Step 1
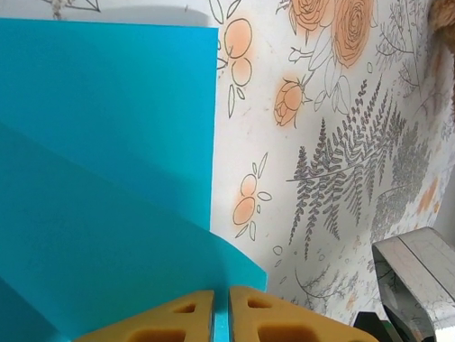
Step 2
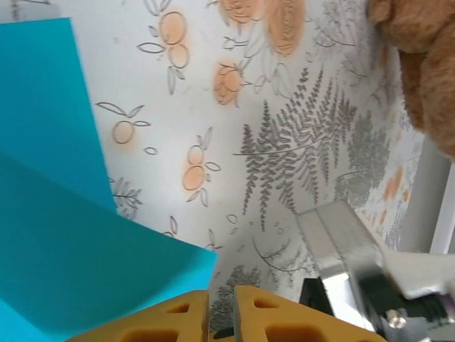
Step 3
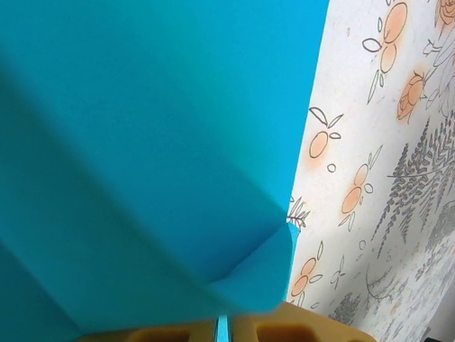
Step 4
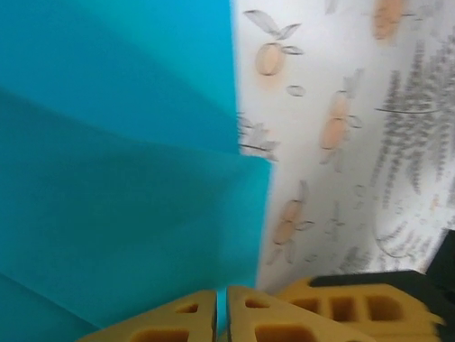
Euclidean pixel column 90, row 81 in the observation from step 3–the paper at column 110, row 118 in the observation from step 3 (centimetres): 0.6
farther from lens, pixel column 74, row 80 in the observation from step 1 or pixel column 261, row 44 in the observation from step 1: pixel column 261, row 44 in the observation from step 1
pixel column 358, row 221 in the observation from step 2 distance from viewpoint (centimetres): 13.9
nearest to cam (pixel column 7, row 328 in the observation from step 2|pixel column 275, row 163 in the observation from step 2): pixel column 7, row 328 in the observation from step 2
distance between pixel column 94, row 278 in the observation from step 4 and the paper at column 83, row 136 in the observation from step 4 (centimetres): 2.8
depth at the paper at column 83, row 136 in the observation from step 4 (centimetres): 5.9
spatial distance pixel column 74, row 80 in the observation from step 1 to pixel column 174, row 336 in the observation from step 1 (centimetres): 5.4
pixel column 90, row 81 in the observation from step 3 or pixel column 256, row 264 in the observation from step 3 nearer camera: pixel column 90, row 81 in the observation from step 3
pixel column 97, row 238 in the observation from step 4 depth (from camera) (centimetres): 6.6
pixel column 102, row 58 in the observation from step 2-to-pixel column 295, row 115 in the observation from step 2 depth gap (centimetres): 10.6
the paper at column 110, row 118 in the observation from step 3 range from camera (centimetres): 5.2
